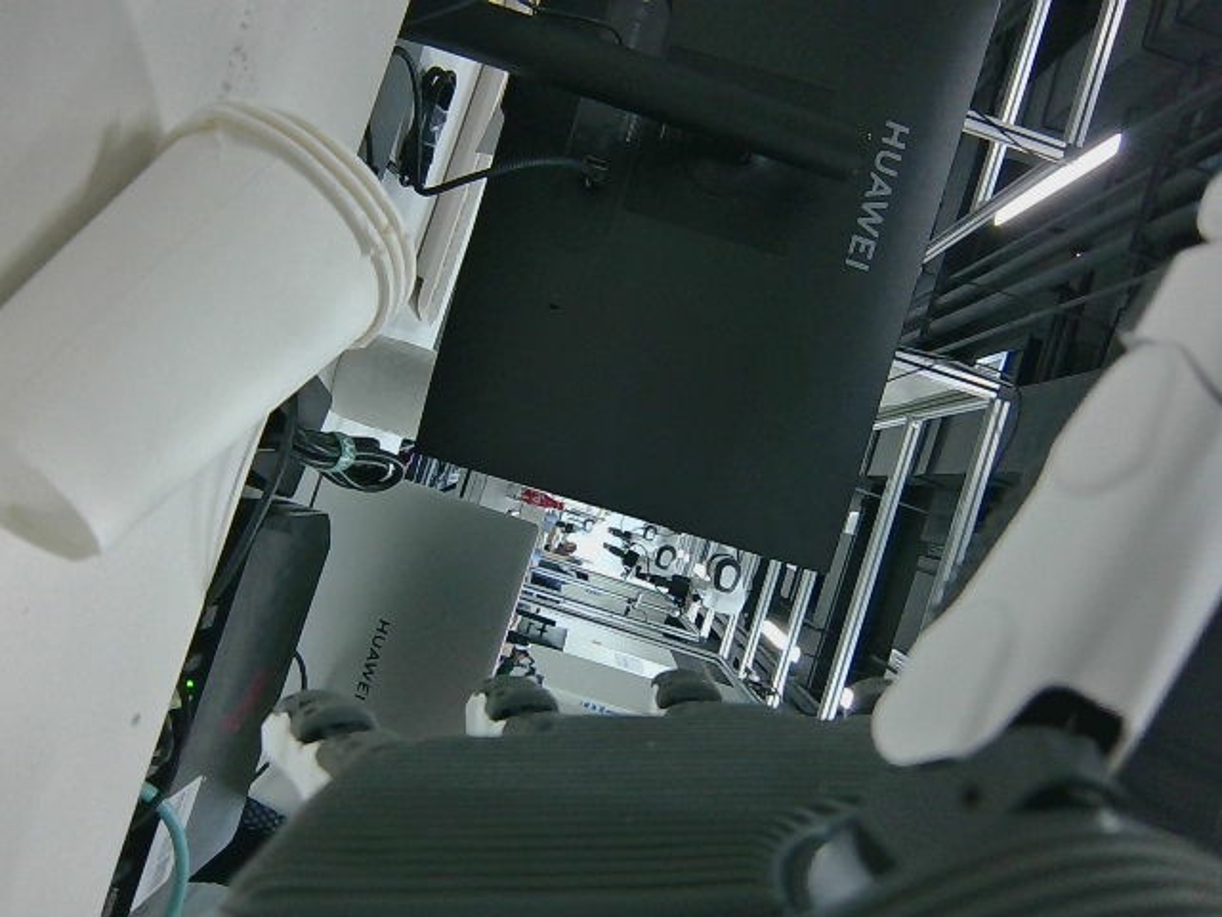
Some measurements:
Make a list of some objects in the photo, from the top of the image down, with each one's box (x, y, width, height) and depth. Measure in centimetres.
black Huawei monitor: [418, 0, 579, 569], 62.4 cm
black cable: [391, 46, 199, 151], 75.0 cm
black cable: [206, 395, 92, 211], 51.2 cm
black cable: [292, 428, 115, 65], 58.6 cm
silver Huawei laptop: [300, 483, 238, 256], 75.6 cm
blue cable: [139, 781, 52, 136], 50.8 cm

